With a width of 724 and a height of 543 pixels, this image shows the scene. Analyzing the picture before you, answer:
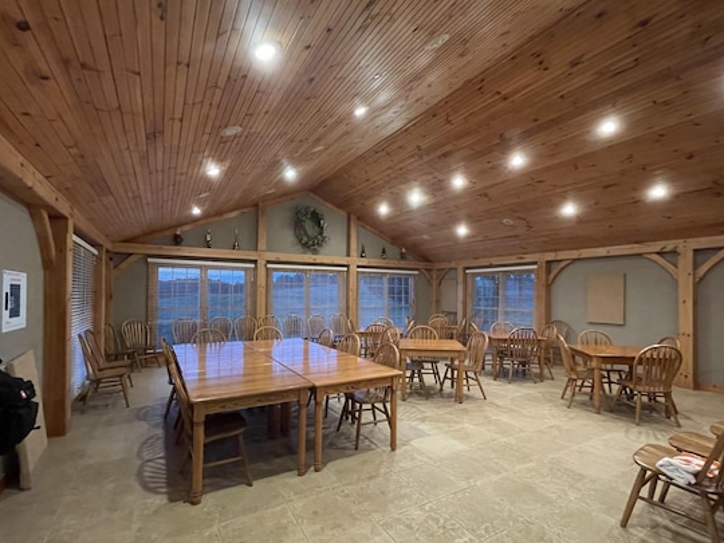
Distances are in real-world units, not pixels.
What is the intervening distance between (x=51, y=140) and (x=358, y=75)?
2.07 metres

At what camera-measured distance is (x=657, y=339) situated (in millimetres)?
5843

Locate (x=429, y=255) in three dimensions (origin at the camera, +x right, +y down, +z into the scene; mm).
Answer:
(1826, -401, 9672)

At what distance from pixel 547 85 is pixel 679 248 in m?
3.86

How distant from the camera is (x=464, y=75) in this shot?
361 centimetres

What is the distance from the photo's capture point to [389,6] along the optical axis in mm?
2069

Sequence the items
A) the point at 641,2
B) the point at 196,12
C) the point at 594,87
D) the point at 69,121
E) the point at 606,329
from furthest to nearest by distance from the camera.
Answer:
the point at 606,329, the point at 594,87, the point at 641,2, the point at 69,121, the point at 196,12

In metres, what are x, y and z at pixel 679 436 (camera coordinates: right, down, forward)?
(2.18, 1.14, 2.40)

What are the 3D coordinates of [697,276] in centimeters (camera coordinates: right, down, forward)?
(503, 10, 536)

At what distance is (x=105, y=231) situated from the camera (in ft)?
17.9

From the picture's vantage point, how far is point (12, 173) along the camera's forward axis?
223 cm

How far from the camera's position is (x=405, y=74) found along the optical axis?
3080 mm

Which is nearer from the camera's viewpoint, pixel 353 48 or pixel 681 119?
pixel 353 48

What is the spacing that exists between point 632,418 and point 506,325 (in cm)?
383

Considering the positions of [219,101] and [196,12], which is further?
[219,101]

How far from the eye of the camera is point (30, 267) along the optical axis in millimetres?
3114

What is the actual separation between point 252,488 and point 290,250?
6.05 metres

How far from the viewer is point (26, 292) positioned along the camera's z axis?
9.85ft

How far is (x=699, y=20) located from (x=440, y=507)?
3.96 m

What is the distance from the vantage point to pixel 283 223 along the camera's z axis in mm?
8091

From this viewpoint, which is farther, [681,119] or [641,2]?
[681,119]

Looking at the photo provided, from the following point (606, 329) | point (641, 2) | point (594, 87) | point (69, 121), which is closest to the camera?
point (69, 121)

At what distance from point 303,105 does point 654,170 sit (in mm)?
4157
